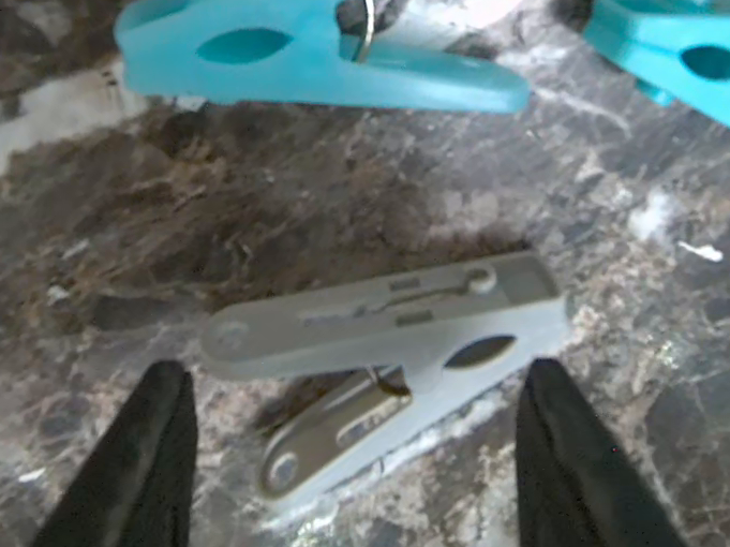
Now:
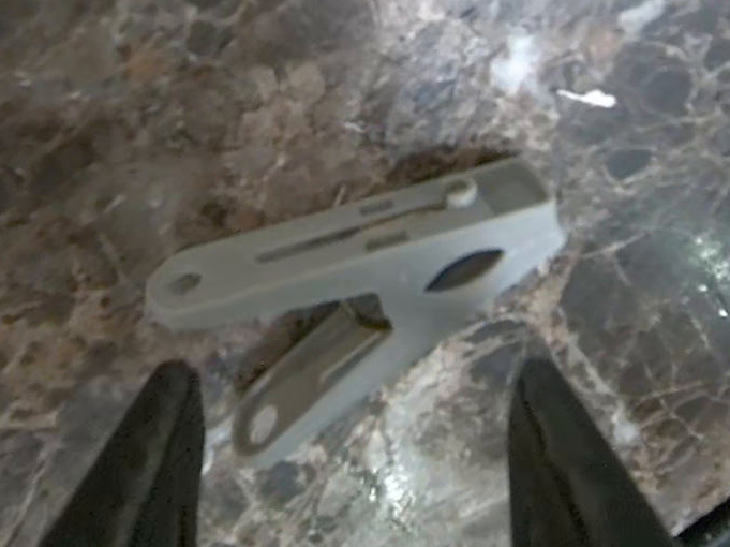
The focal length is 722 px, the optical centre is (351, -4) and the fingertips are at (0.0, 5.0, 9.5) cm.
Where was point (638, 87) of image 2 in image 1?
out of view
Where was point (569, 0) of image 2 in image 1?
[702, 170]
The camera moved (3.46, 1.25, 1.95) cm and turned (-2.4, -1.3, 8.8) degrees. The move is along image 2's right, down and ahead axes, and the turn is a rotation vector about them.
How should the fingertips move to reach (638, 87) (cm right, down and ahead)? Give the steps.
In image 1: out of view, so can't triangulate
Depth by eye ~ 11.0 cm
Right of the camera = (x - centre x) * depth / focal length = (638 - 351) * 11.0 / 722 = 4.4 cm
Down from the camera = (y - centre y) * depth / focal length = (87 - (-4)) * 11.0 / 722 = 1.4 cm
From the fingertips = (right, down, depth) - fingertips = (4.4, 1.4, 11.0) - (0.0, 5.0, 9.5) = (4.4, -3.6, 1.5) cm
If I closed now, would that point be between the fingertips? no
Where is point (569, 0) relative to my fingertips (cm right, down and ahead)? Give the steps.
In image 1: (702, 170)
Lens distortion: small
Without the rotation = (702, 170) rotated by (2.4, 1.3, -8.8) degrees = (740, 83)
Parallax in x = 740 - 569 = 171 px
Pixels from centre = 740 - 351 = 389 px
Depth = (focal length * move right - pixels from centre * move ahead) / parallax = (722 * 3.46 - 389 * 1.95) / 171 = (2498.12 - 758.55) / 171 = 1739.57 / 171 = 10.2 cm
Right of the camera = (x - centre x) * depth / focal length = (569 - 351) * 10.2 / 722 = 3.1 cm
Down from the camera = (y - centre y) * depth / focal length = (0 - (-4)) * 10.2 / 722 = 0.1 cm
From the fingertips = (right, down, depth) - fingertips = (3.1, 0.1, 10.2) - (0.0, 5.0, 9.5) = (3.1, -4.9, 0.7) cm
If I closed now, would that point be between the fingertips? no
